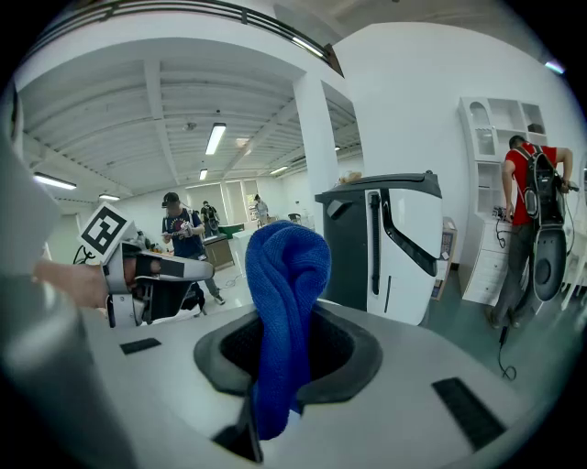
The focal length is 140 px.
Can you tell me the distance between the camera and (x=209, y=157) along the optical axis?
10.390 ft

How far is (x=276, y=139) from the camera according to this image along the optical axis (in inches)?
121.45

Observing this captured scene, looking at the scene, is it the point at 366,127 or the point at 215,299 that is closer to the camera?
the point at 366,127

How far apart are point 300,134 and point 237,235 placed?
9.873 ft

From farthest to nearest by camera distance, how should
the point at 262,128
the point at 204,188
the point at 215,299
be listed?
the point at 204,188
the point at 262,128
the point at 215,299

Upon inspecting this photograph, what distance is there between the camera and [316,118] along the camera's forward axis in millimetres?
1128

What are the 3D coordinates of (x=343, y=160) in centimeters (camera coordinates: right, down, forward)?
(172.5, -236.3, 411.8)

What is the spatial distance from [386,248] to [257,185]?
194.03 inches

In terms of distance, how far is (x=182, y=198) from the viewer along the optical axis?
4.196 metres

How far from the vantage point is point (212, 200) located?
4637mm

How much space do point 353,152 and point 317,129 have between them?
3.452 metres

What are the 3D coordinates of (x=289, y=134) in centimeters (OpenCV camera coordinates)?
(-4.4, -233.1, 288.6)

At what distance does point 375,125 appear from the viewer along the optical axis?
1379mm

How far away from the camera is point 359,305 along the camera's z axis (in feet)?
2.419

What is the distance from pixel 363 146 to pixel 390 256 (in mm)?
1749

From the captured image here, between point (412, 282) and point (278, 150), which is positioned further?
point (278, 150)

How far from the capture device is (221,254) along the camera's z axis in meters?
2.844
